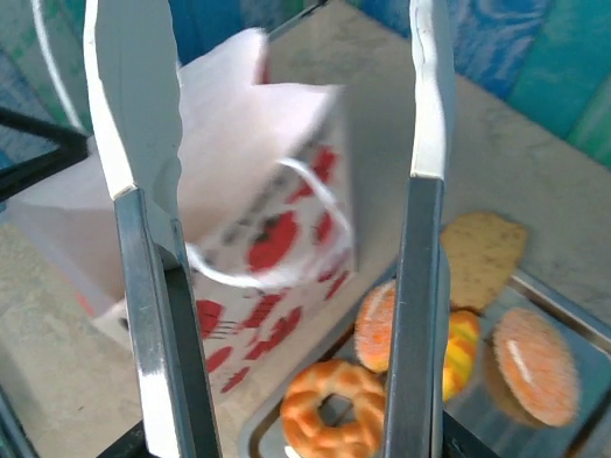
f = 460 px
**How far should the jaws open to grab the orange pastry at (x=534, y=375), in metres?**
0.081 m

**Tell me how far into the scene the brown slice at (x=484, y=245) sits, measured from the camera. Answer in metres.**
0.486 m

**Camera-to-metal tray at (x=552, y=457) range, in metres?**
0.425 m

